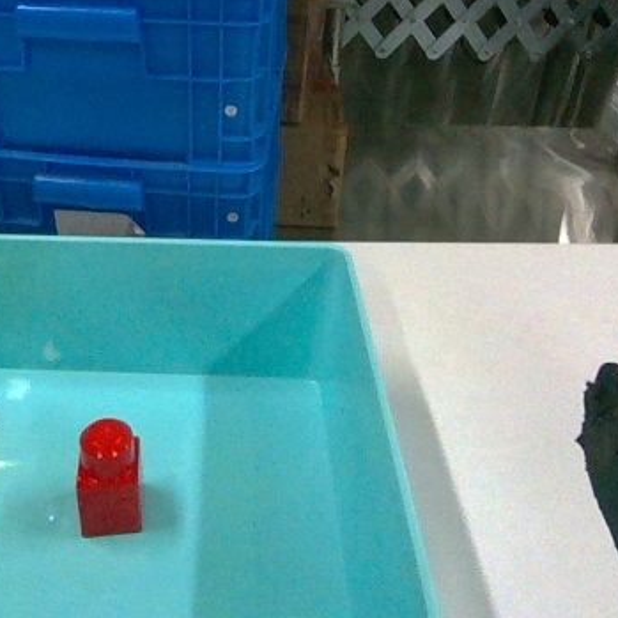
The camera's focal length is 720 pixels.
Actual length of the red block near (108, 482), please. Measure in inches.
2.4
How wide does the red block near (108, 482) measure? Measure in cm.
3.0
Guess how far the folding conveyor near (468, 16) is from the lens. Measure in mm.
1473
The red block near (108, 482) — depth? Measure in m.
0.346
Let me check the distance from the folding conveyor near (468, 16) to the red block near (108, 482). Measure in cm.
137.7
